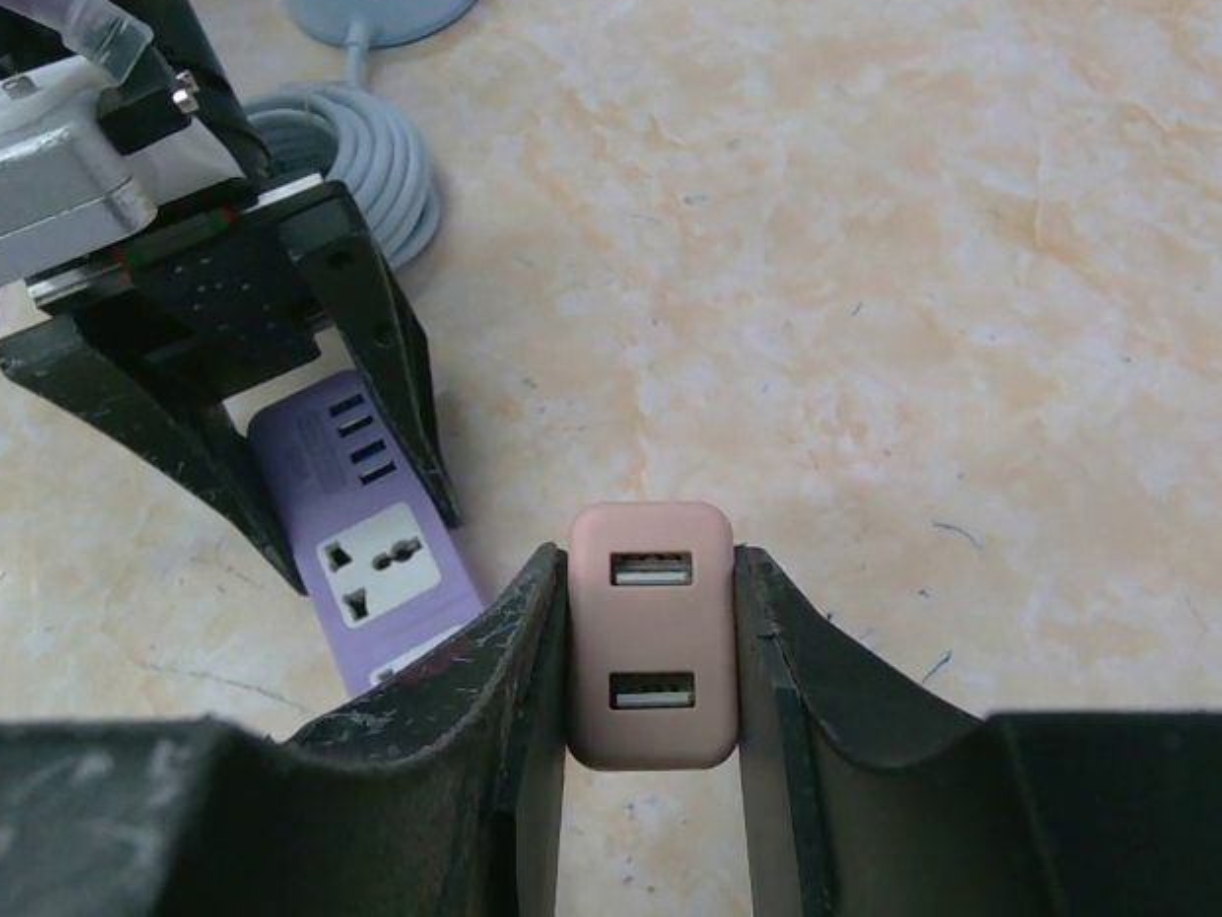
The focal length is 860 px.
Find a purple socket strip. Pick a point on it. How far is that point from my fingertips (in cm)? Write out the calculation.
Where the fingertips would meet: pixel (663, 567), depth ≈ 14.9 cm
Purple socket strip: pixel (381, 566), depth ≈ 28.7 cm
Forward = object depth - fingertip depth = 28.7 - 14.9 = 13.8 cm
Right of the fingertips ≈ -9.9 cm
Down from the fingertips ≈ 1.9 cm
Straight-line distance = sqrt(forward^2 + right^2 + down^2) = sqrt(13.8^2 + (-9.9)^2 + 1.9^2) = 17.1 cm
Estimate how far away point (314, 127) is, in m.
0.363
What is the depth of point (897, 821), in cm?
3.2
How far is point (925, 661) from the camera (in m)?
0.296
